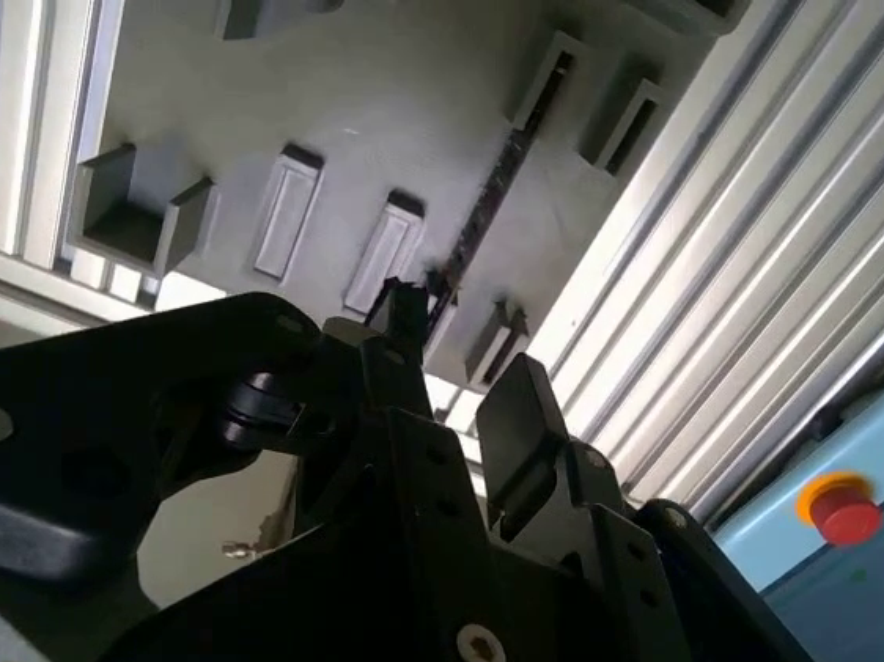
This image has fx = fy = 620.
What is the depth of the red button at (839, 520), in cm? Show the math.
Actual size: about 2.8 cm
Endpoints: (823, 537), (864, 496)
Size in the image = sqrt((864 - 823)^2 + (537 - 496)^2) = 58 px
Distance from the camera = focal length * actual size / size in the image = 620 * 2.8 / 58 = 29.9 cm
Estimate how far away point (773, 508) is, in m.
0.326
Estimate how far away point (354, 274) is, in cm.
28.2
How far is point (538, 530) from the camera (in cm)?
11.1
